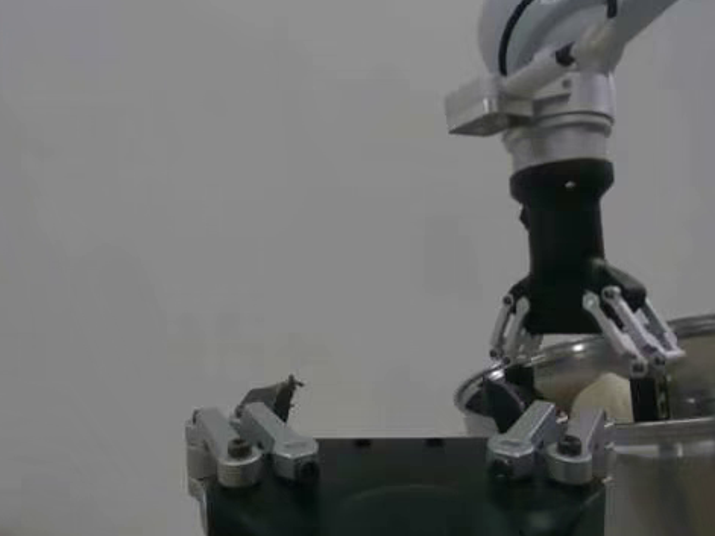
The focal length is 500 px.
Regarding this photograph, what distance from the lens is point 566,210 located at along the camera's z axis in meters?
0.34

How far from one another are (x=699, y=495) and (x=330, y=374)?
1.526 feet

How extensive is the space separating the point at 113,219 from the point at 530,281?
20.72 inches

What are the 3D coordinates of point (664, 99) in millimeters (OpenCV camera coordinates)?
(423, -232, 681)

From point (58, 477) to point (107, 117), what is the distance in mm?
462

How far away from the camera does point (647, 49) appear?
68.3 cm

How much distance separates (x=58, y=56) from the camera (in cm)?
64.1

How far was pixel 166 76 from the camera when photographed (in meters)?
0.65

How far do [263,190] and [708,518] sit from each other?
0.56 m

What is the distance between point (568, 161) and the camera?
1.083 ft

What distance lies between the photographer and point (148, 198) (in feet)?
2.11

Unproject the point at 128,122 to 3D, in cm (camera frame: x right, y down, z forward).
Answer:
(-29.5, -18.7, 64.4)

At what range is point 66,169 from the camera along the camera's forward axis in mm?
639

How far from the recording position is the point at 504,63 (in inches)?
13.30

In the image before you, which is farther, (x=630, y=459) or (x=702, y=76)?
(x=702, y=76)

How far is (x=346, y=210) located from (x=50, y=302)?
15.54 inches

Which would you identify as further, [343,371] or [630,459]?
[343,371]

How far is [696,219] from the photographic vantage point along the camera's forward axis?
2.213ft

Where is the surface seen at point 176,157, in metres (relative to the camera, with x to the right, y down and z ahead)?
(-0.233, -0.143, 0.647)

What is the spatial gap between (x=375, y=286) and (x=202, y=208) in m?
0.24
